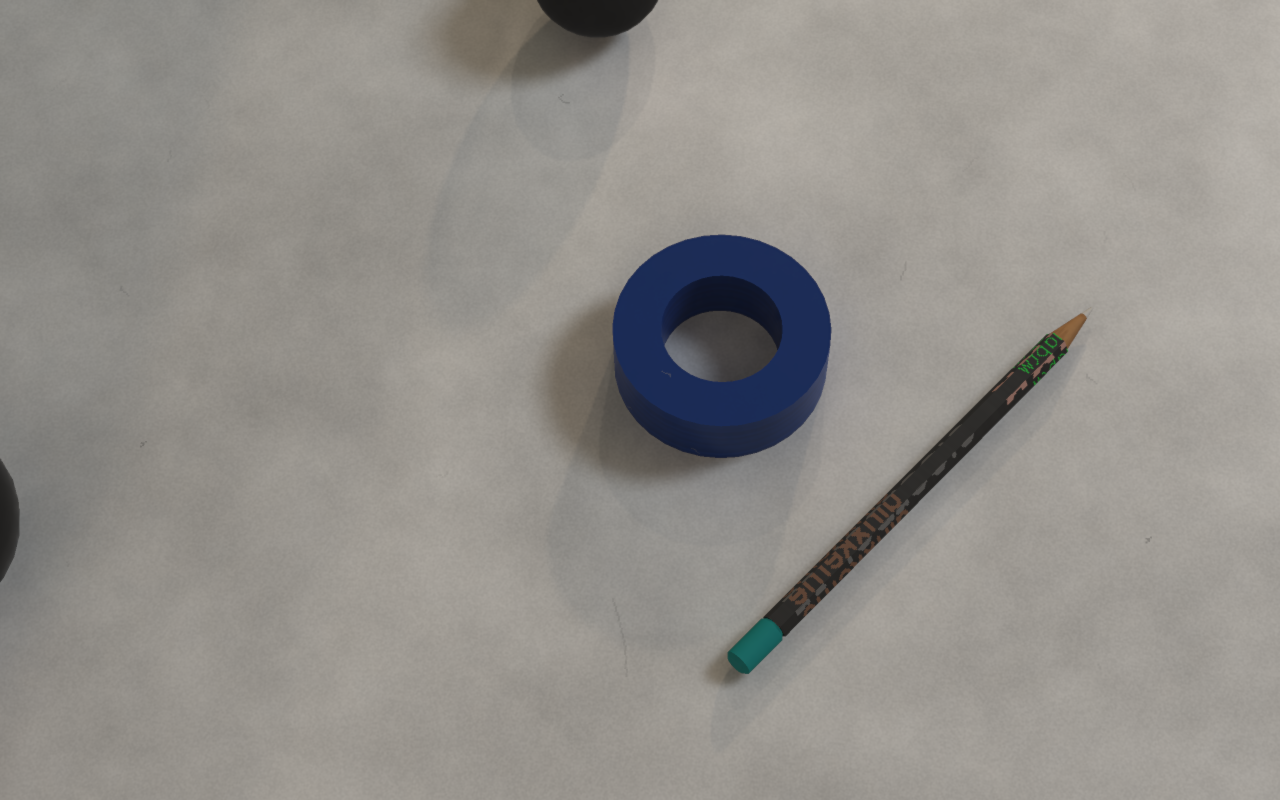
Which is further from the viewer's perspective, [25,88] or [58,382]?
[25,88]

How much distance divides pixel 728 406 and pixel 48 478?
0.18m

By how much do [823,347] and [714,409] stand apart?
3.4cm

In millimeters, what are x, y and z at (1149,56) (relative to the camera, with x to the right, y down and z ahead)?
(149, -100, 621)

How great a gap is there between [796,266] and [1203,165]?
0.416ft

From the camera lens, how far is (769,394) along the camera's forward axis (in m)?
0.55

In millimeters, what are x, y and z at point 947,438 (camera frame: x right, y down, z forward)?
(81, 10, 558)

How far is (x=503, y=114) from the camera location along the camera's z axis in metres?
0.61

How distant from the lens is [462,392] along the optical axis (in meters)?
0.57

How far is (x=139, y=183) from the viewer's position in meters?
0.61

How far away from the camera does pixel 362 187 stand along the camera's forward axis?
1.983ft

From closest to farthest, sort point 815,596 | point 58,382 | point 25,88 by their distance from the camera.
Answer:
1. point 815,596
2. point 58,382
3. point 25,88

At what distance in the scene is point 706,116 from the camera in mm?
614

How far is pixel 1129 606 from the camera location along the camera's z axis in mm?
544

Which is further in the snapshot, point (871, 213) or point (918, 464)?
point (871, 213)

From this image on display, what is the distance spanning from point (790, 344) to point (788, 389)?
0.044 ft

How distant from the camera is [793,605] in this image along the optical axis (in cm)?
53.7

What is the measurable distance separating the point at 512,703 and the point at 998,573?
129mm

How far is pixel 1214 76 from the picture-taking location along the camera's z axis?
618mm

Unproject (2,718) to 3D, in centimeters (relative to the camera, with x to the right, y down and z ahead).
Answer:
(-16.0, 8.0, 53.4)

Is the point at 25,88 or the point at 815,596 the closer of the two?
the point at 815,596

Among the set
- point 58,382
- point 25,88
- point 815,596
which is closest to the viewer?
point 815,596

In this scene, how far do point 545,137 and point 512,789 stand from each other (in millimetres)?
192
